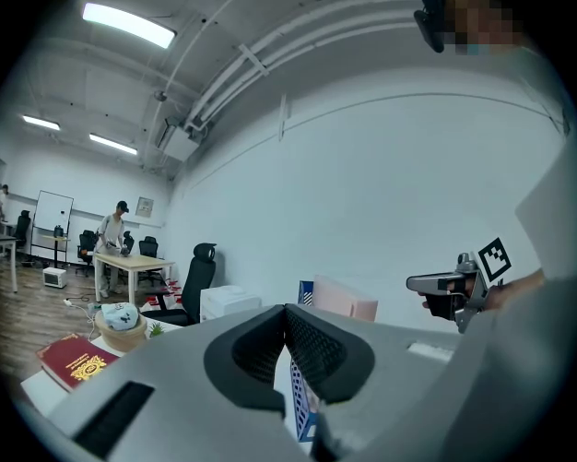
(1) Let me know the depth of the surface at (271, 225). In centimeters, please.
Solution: 95.7
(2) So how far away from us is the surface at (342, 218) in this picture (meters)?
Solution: 0.692
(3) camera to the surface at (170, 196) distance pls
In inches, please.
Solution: 145.0
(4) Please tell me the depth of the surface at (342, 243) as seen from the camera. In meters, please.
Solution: 0.670
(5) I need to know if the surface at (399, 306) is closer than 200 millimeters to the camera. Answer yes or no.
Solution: no
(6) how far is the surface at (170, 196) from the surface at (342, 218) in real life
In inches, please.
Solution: 204.1
